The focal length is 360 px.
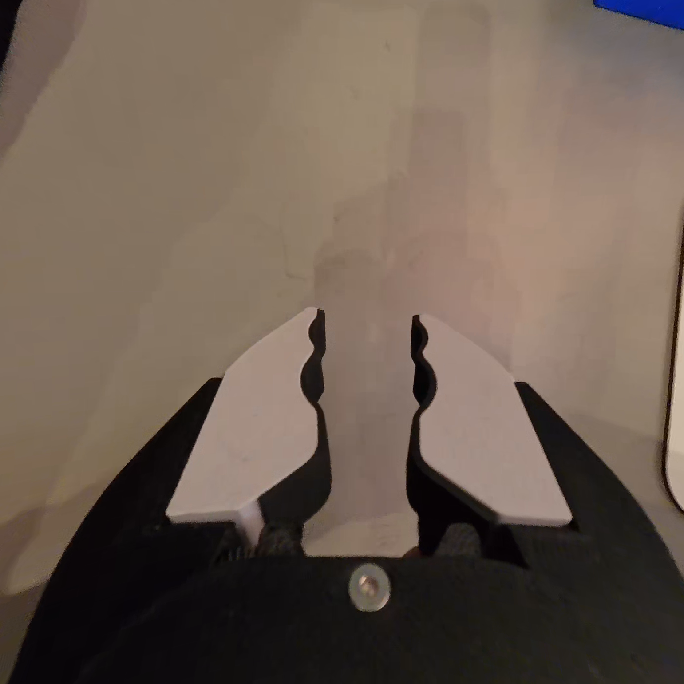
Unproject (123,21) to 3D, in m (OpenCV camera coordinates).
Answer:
(-0.128, -0.191, 0.222)

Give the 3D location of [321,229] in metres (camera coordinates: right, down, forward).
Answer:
(-0.011, -0.066, 0.211)

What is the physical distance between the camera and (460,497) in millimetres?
65

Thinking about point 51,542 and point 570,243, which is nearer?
point 51,542

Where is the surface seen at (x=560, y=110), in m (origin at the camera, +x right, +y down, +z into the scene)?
(0.151, -0.158, 0.231)

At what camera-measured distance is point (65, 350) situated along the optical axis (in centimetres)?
19.4

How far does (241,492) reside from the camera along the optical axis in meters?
0.069

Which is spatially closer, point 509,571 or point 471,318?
point 509,571

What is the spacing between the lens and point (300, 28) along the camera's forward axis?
9.01 inches

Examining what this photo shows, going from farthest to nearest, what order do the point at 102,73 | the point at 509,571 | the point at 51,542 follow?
the point at 102,73 > the point at 51,542 > the point at 509,571

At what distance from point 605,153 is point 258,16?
24.5 centimetres

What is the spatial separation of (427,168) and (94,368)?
219mm

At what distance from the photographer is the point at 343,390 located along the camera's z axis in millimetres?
198

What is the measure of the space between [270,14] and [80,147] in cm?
14.2

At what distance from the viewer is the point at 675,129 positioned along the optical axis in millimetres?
234

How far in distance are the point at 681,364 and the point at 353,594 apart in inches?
10.33

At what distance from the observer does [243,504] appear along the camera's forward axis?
66 mm

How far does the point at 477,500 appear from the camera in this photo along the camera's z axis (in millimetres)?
64

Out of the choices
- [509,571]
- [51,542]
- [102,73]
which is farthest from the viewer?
[102,73]

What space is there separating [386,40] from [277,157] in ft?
0.370

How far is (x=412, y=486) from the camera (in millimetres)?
76

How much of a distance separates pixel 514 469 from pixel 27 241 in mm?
250
